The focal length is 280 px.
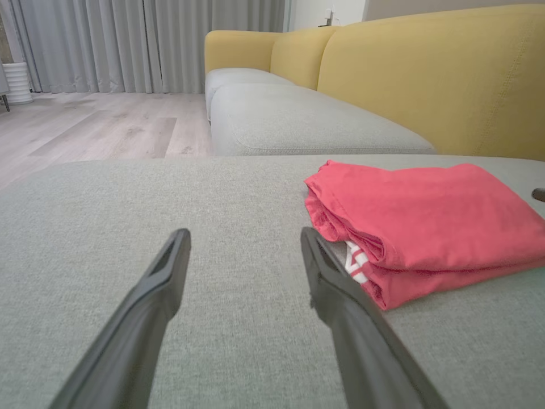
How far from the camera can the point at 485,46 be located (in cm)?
70.8

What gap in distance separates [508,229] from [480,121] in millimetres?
617

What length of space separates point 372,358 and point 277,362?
104 mm

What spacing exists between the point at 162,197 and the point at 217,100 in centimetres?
108.3

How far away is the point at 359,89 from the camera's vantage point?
1.229 m

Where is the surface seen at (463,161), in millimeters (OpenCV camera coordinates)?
(334, -76, 513)

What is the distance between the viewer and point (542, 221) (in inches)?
10.06

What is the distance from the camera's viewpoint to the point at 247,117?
81.8 centimetres

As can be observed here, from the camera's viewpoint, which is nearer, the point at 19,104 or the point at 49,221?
the point at 49,221

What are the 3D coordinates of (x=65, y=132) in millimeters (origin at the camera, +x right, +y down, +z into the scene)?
(-1378, -485, 1710)

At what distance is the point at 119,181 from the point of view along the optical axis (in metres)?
0.339

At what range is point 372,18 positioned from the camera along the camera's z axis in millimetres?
1667

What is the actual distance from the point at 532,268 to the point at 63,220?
0.440 m

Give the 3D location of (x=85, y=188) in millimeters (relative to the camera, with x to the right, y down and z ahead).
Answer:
(-229, -20, 317)

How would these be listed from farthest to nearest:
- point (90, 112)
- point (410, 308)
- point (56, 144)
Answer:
1. point (90, 112)
2. point (56, 144)
3. point (410, 308)

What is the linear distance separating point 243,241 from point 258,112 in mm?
693

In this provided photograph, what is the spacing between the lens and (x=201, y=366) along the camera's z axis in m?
0.150

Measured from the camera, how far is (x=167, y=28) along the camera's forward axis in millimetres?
3054

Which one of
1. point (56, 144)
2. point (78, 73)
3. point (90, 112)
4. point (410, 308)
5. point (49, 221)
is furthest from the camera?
point (78, 73)

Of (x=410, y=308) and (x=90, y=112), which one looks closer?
(x=410, y=308)

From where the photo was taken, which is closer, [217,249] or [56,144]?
[217,249]

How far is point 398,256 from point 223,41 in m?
2.848

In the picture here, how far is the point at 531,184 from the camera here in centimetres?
41.9
